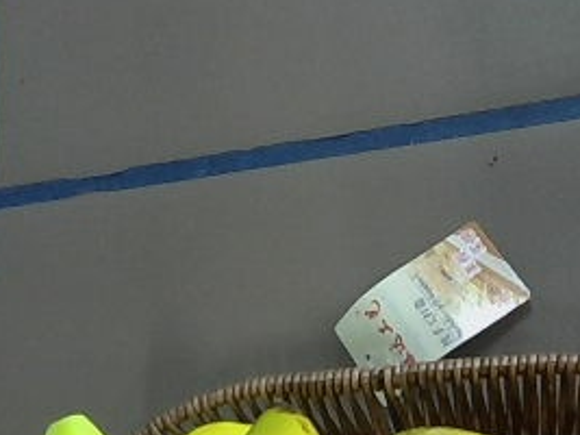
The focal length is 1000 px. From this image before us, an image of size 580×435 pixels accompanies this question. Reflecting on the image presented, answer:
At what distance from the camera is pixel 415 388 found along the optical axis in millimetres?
352

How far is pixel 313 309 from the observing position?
0.417m

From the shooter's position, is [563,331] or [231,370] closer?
[563,331]

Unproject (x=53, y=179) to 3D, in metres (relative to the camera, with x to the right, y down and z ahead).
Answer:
(-0.108, -0.017, 0.478)

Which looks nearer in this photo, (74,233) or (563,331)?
(563,331)

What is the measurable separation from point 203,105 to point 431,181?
0.373 ft

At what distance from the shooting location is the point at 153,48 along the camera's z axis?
0.479 metres

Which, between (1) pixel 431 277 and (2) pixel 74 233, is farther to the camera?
(2) pixel 74 233

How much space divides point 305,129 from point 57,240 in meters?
0.124

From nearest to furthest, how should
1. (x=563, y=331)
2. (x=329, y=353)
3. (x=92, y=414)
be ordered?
(x=563, y=331), (x=329, y=353), (x=92, y=414)

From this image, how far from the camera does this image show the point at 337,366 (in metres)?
0.407

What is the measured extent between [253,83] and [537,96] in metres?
0.128

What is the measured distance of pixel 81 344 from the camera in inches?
17.74

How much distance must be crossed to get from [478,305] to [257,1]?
0.179m

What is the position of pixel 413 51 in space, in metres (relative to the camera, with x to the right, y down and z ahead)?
(0.053, -0.072, 0.431)

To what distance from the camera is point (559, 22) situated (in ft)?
1.348

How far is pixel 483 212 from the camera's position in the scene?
402 mm

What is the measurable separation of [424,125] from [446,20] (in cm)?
4.8

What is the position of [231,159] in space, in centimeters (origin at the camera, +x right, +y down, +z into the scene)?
(-2.5, -2.5, 44.9)

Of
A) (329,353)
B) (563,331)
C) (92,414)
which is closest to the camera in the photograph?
(563,331)

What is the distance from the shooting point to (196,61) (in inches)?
18.44

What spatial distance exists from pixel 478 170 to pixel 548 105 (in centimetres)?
3.9

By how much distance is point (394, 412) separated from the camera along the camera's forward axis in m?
0.361
